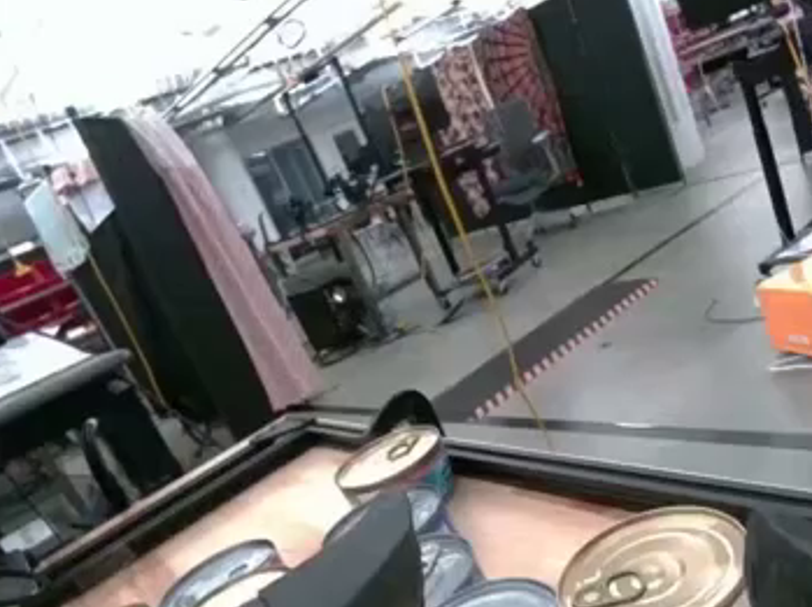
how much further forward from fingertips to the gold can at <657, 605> 16.3 cm.
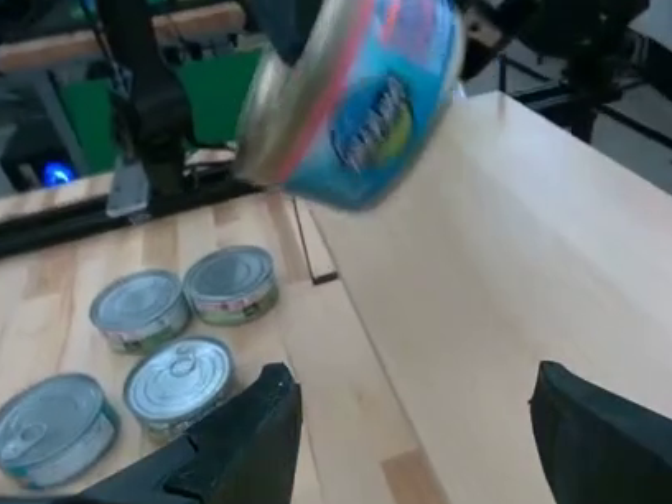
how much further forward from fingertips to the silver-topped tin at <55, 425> 24.0 cm.
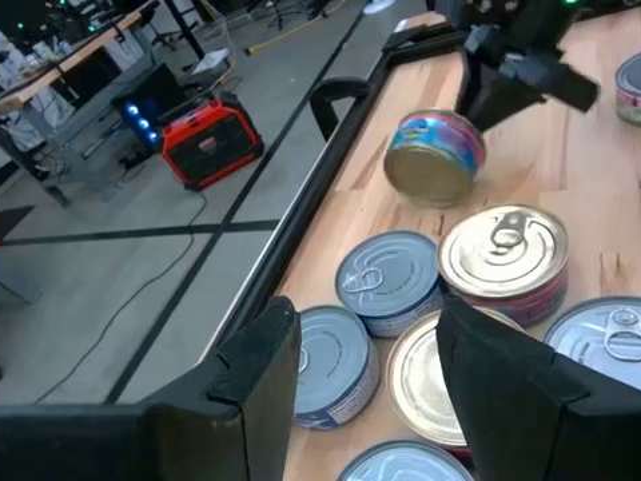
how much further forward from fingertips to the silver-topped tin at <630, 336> 10.8 cm.
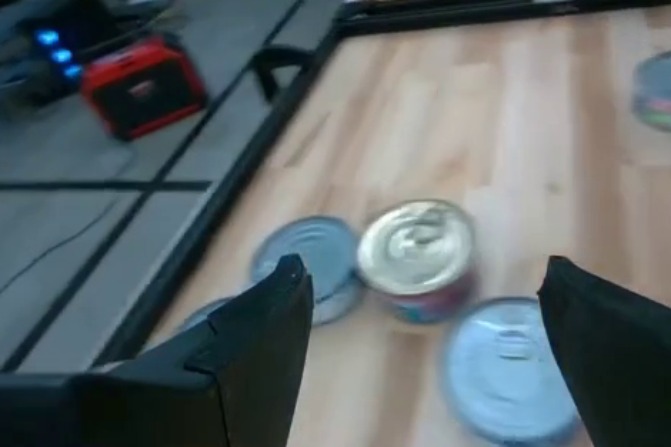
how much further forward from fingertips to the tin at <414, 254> 19.6 cm.
